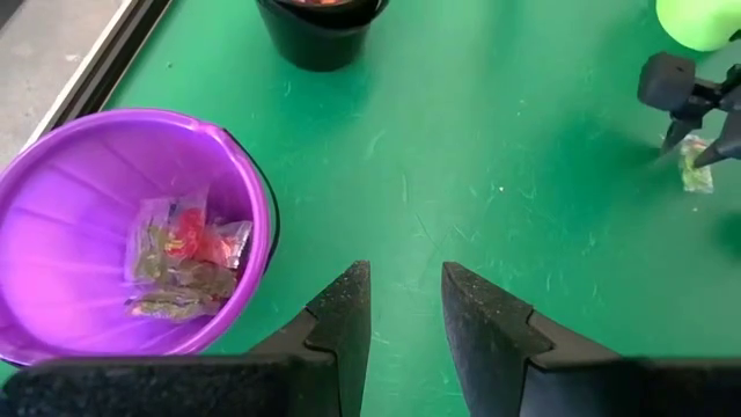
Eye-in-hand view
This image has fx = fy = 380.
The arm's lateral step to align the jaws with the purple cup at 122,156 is 0.194 metres left.
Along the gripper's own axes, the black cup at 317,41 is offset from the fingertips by 0.064 metres left, 0.087 metres up and 0.291 metres forward.
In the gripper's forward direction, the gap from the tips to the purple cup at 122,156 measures 0.171 metres.
